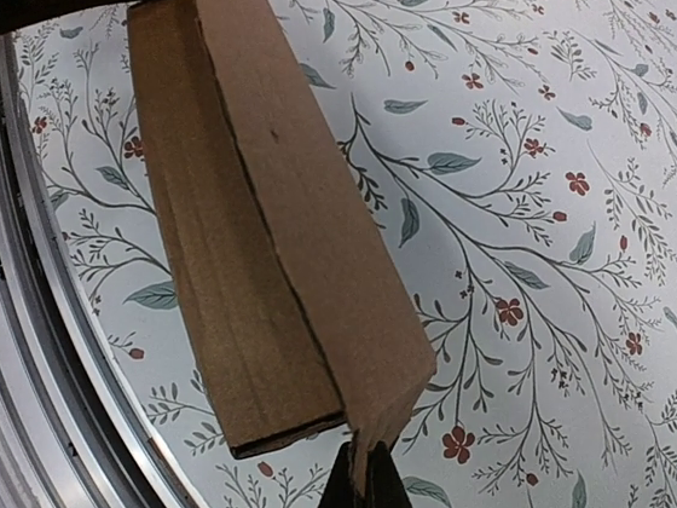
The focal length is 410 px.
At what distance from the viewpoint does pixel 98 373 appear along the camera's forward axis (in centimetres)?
19.3

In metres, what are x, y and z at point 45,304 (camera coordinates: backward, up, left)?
(-0.204, -0.031, 0.177)

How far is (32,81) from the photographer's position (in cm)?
24.1

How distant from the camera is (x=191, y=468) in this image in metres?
0.18

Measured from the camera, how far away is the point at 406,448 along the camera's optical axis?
0.18 m

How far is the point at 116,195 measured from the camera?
0.709ft

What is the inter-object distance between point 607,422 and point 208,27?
26.5 cm

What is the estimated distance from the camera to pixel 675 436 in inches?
7.09

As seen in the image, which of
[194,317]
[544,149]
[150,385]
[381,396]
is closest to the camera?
[381,396]

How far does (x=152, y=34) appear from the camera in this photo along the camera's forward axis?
0.429ft

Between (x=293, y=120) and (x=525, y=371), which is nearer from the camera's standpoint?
(x=293, y=120)

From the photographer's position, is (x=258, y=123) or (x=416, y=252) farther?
(x=416, y=252)

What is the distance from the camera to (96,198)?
0.21 metres

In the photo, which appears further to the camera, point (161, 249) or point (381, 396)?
point (161, 249)

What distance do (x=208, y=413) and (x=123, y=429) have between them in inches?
2.18

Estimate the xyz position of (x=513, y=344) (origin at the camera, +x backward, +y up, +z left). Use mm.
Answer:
(-197, -47, -90)

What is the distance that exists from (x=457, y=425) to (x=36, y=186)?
28.8 centimetres

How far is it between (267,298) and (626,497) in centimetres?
23.9

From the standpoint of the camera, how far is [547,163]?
225mm

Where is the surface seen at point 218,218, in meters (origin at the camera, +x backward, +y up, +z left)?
(-0.111, 0.010, 0.033)

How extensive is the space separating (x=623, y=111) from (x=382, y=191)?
19.9 centimetres

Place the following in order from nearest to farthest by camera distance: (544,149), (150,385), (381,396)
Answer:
(381,396)
(150,385)
(544,149)

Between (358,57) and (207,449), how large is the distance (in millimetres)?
243
